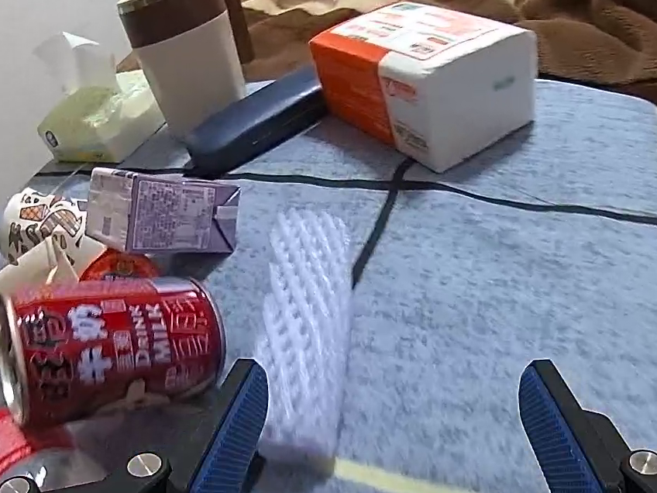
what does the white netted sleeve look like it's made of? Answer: It looks like soft plastic foam.
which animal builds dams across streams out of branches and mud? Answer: Beavers build dams out of branches and mud.
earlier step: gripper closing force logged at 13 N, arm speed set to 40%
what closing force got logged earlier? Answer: 13 N
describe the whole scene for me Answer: A gripper with two blue-and-black fingers is over a light blue-grey surface with dark lines across it. Drink containers and a small carton are bunched on the left, with a white foam mesh sleeve near the middle. Tissue packs, a dark elongated case and a brown-topped tumbler sit at the back, in front of some brown fabric.
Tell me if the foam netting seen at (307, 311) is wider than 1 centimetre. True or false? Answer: true
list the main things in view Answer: tissue packs, tumbler, dark case, carton, red can, foam sleeve, gripper fingers
